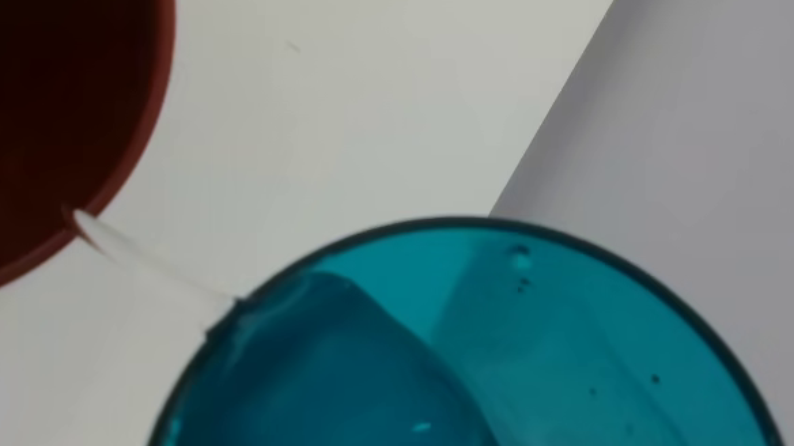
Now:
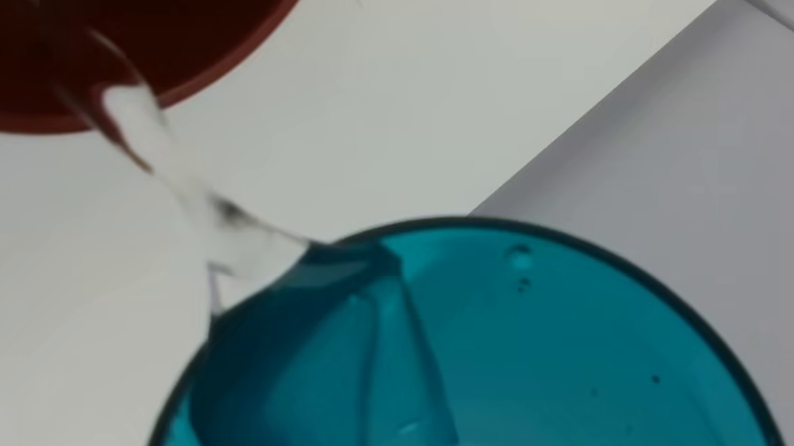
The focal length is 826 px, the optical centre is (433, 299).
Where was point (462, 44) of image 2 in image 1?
[418, 43]
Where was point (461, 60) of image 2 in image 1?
[424, 58]
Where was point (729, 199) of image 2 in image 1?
[757, 85]
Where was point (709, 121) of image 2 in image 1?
[709, 16]
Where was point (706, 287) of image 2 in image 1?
[763, 181]
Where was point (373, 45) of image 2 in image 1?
[329, 79]
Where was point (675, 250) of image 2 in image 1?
[718, 157]
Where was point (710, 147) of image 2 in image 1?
[720, 41]
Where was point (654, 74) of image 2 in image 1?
out of view
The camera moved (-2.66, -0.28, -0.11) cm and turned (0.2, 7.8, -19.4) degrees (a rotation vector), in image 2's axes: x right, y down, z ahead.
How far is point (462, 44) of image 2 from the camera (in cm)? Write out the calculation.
Same point in image 1: (418, 43)
Lens distortion: small
With the camera's turn undone = (418, 43) rotated by (-0.2, -7.8, 19.4) degrees = (393, 36)
Shift in x = 393 - 462 = -69 px
Pixels from centre = 393 - 433 = -40 px
Depth = (focal length × move right - pixels from centre × move ahead) / shift = (826 × (-2.66) - (-40) × (-0.11)) / (-69) = (-2197.16 - 4.4) / (-69) = -2201.56 / (-69) = 31.9 cm
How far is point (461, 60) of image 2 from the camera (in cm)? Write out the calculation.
Same point in image 1: (424, 58)
Lens distortion: small
With the camera's turn undone = (424, 58) rotated by (-0.2, -7.8, 19.4) degrees = (394, 52)
Shift in x = 394 - 461 = -67 px
Pixels from centre = 394 - 433 = -39 px
Depth = (focal length × move right - pixels from centre × move ahead) / shift = (826 × (-2.66) - (-39) × (-0.11)) / (-67) = (-2197.16 - 4.29) / (-67) = -2201.45 / (-67) = 32.9 cm
